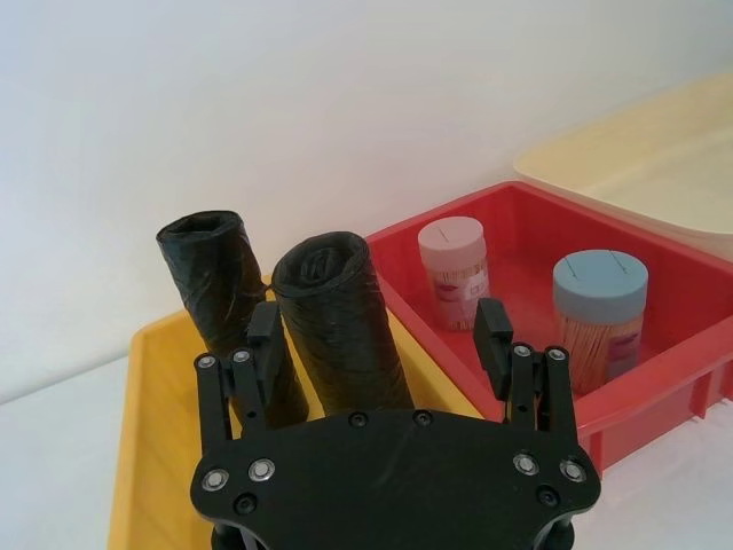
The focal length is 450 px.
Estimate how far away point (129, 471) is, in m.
0.245
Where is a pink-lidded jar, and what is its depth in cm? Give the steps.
Location: (451, 241)
Opposite edges: (448, 218), (466, 329)
Span in the image = √((466 − 448)² + (329 − 218)²) = 112 px
Actual span ≈ 9.6 cm
Depth = focal length × actual span / span in the image = 450 × 9.6 / 112 = 38.6 cm
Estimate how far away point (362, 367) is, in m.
0.196
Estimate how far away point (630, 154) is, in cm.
56.2
